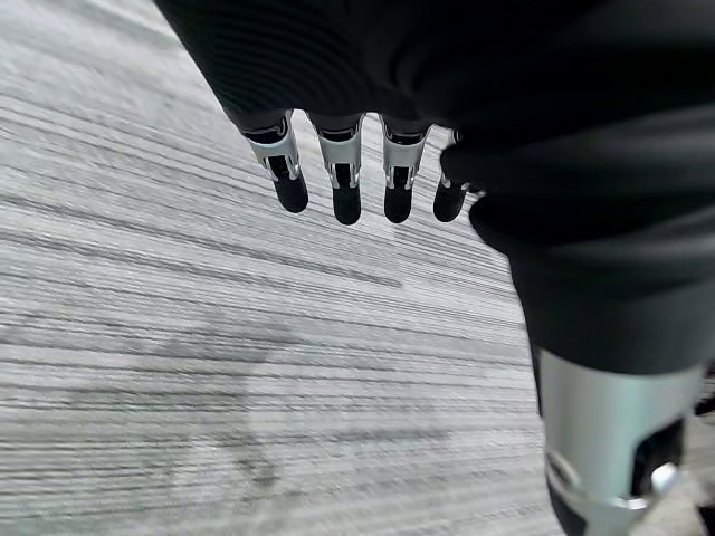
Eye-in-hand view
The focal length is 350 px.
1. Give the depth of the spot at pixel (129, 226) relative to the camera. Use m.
~0.333 metres
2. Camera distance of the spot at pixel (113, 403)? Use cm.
~26.5 centimetres
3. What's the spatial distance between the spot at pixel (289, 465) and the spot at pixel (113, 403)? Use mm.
~149 millimetres
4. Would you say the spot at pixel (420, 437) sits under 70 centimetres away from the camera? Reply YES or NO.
YES
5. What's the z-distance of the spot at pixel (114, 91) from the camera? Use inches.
~15.6 inches
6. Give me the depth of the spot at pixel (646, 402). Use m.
~0.062 metres
